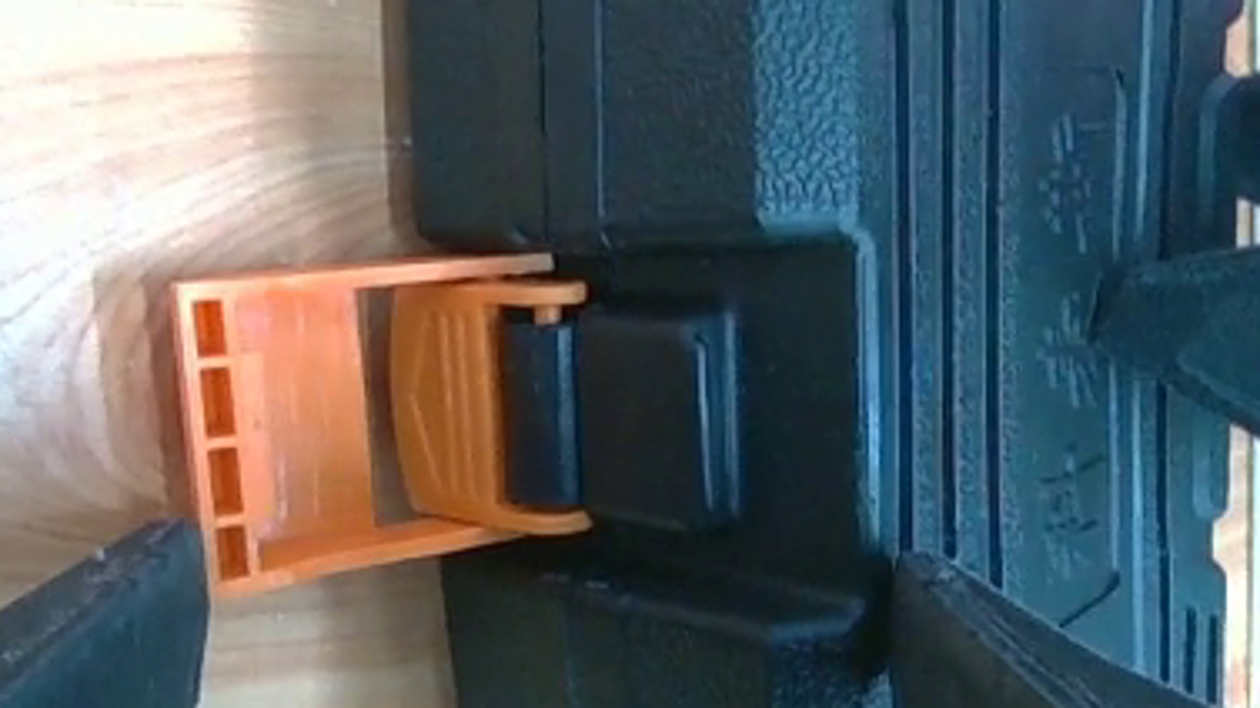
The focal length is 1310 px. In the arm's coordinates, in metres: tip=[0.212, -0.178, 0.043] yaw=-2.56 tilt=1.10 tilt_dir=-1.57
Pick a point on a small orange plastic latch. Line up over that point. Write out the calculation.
Small orange plastic latch: pixel (275, 405)
Where the gripper would land: (445, 554)
Offset right in the image ~ -0.017 m
Offset up in the image ~ 0.017 m
Image right, in the arm's axes = (cos(yaw), sin(yaw)) = (cos(-2.56), sin(-2.56)) = (-0.836, -0.549)
Image up, in the arm's axes = (-sin(yaw), cos(yaw)) = (0.549, -0.836)
Move = offset right * image right + offset up * image up = -0.017 * (-0.836, -0.549) + 0.017 * (0.549, -0.836) = (0.024, -0.005) m
Goal = tip + move = (0.212, -0.178) + (0.024, -0.005) = (0.236, -0.183) m
Distance to move = sqrt(0.024**2 + (-0.005)**2) = 0.025 m
Lined up to begin with (within 0.02 m)? 0.025 >= 0.02, so no
